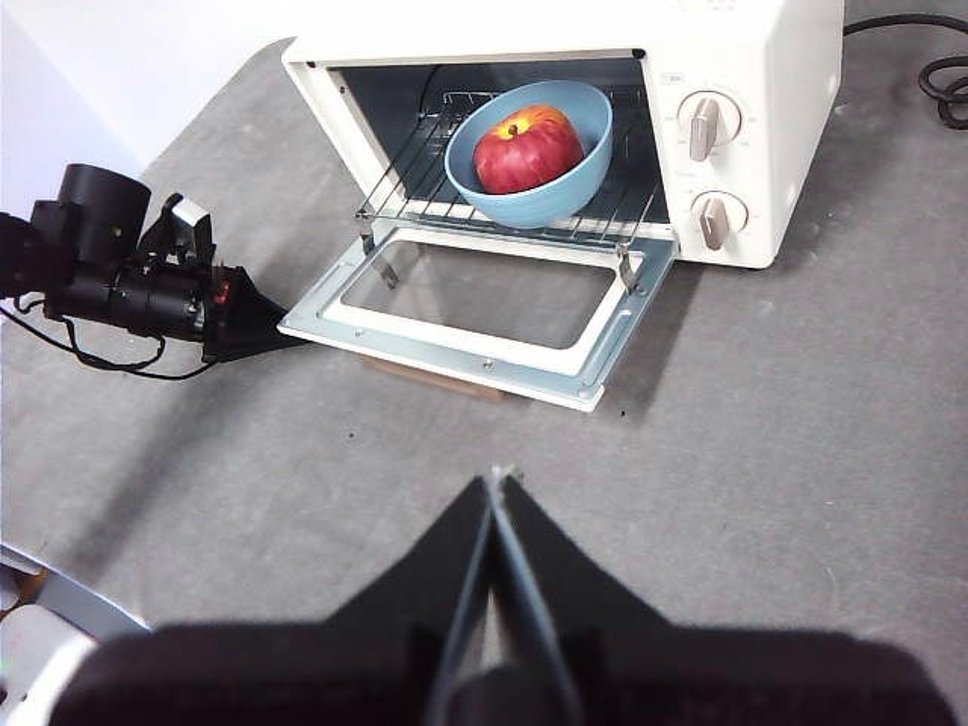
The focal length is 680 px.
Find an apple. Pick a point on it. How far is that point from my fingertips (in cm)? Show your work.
Where the fingertips would meet: at (495, 492), depth ≈ 13.4 cm
Apple: at (530, 147), depth ≈ 44.5 cm
Ahead = object depth - fingertip depth = 44.5 - 13.4 = 31.1 cm
Right of the fingertips ≈ 2.2 cm
Down from the fingertips ≈ -16.5 cm
Total distance = √(ahead² + right² + down²) = √(31.1² + 2.2² + (-16.5)²) = 35.3 cm
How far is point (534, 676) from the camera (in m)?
0.086
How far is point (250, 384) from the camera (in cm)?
62.4
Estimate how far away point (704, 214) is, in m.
0.439
